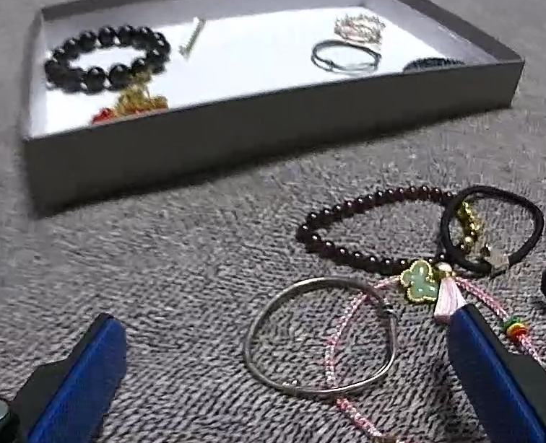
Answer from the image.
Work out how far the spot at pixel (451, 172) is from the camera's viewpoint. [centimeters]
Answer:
I'd estimate 20.5 cm.
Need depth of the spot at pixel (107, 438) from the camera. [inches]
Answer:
Around 3.9 in.
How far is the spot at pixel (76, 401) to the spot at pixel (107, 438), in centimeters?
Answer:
My estimate is 2.6 cm.
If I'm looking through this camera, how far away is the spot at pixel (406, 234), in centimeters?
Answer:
It's about 17.2 cm away.
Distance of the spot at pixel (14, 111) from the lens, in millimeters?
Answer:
The spot at pixel (14, 111) sits about 227 mm away.
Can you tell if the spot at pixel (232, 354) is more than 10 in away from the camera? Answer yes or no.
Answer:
No.
